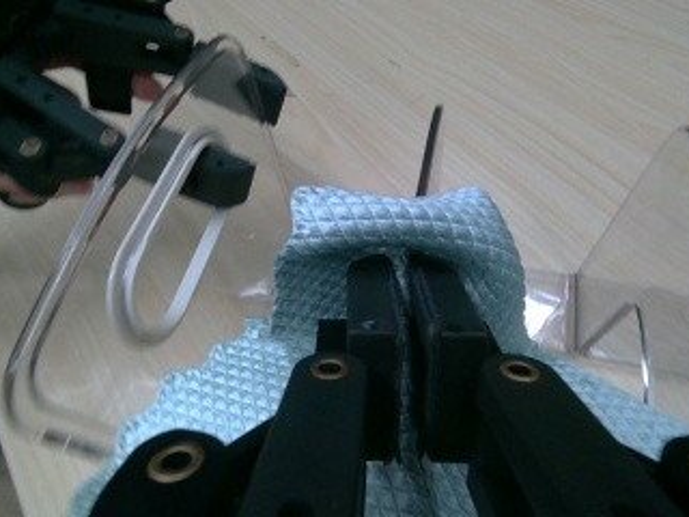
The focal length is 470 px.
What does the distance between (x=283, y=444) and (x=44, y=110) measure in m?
0.147

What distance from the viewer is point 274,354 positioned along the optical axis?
0.403 ft

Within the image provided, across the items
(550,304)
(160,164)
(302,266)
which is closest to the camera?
(302,266)

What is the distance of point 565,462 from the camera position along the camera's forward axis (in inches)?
2.02

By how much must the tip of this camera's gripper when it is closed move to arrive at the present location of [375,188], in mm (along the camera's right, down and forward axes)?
(10, -54, 193)

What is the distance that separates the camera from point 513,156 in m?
0.308

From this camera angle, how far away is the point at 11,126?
144 millimetres

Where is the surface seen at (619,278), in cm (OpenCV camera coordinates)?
(15.1, 1.1, 25.5)

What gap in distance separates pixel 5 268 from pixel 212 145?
0.743 ft

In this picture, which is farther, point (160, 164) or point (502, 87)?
point (502, 87)

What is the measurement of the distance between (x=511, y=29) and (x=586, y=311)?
0.254 m

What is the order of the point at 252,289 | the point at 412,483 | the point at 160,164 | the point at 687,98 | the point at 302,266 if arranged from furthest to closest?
1. the point at 687,98
2. the point at 252,289
3. the point at 160,164
4. the point at 302,266
5. the point at 412,483

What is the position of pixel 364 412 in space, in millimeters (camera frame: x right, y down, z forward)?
(3, 21, 62)

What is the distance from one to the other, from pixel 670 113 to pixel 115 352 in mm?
387

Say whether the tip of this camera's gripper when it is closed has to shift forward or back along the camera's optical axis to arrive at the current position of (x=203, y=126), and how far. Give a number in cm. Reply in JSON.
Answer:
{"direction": "forward", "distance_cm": 5.0}

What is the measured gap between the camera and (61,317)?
0.910 ft

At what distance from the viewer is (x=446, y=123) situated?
33.0 cm

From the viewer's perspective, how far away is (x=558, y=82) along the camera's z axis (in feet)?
1.119

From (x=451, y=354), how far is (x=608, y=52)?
0.377m

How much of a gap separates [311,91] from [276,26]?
0.097m

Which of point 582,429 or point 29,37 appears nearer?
point 582,429

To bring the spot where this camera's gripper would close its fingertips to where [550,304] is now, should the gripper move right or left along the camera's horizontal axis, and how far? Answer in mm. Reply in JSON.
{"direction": "right", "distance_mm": 101}

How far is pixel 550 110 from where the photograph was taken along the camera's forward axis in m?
0.327

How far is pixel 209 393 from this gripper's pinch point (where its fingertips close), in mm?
50

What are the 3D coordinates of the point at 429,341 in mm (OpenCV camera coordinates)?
(14, 14, 76)

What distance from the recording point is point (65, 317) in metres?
0.277

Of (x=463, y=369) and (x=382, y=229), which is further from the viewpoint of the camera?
(x=382, y=229)
